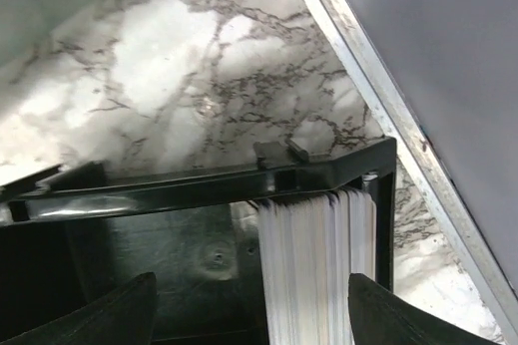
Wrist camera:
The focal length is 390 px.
Query: What distance is the black tray @ [60, 236] from the robot's fingertips, in inches?
Result: approximately 4.5 inches
